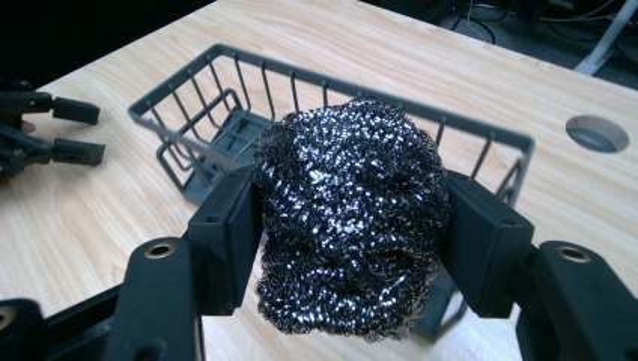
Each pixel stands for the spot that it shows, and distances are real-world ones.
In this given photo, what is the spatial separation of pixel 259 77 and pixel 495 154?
273 mm

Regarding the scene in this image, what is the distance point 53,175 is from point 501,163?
433mm

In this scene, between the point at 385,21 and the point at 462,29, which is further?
the point at 462,29

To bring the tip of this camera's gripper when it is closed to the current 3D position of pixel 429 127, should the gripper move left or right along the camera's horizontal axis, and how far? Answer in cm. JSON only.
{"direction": "right", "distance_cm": 10.2}

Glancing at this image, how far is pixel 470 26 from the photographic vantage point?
5.336ft

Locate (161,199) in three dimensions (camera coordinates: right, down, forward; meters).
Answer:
(-0.143, 0.018, 0.299)

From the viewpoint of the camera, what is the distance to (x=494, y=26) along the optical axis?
1.610 meters

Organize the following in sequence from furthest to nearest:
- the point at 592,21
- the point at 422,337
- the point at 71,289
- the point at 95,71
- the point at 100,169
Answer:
1. the point at 592,21
2. the point at 95,71
3. the point at 100,169
4. the point at 71,289
5. the point at 422,337

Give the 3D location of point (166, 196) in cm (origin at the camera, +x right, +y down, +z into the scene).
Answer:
(-14.0, 1.5, 30.0)

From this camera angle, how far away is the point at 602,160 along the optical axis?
0.283 meters

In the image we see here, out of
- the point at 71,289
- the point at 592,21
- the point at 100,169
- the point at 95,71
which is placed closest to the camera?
the point at 71,289

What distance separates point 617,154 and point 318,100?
0.282 m

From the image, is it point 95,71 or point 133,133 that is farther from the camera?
point 95,71

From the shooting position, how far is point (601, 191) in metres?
0.264

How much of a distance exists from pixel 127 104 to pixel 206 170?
191 millimetres

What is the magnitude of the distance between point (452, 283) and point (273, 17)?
1.462ft

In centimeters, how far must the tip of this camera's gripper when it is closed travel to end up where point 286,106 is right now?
26.8

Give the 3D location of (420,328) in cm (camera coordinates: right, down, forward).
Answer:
(6.4, 9.3, 20.4)

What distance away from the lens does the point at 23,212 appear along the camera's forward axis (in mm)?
302

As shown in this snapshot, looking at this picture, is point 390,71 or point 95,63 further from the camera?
point 95,63

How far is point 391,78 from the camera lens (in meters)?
0.376

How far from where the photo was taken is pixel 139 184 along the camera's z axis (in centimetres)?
31.2

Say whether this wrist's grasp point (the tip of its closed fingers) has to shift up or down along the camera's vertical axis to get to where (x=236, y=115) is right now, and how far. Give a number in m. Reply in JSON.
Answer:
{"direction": "up", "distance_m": 0.064}

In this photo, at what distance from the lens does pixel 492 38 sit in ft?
5.067

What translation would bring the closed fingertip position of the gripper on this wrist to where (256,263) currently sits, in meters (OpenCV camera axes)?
(-0.056, 0.058, 0.137)

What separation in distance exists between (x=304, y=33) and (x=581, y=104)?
33.5 cm

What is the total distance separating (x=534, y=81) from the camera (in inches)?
13.88
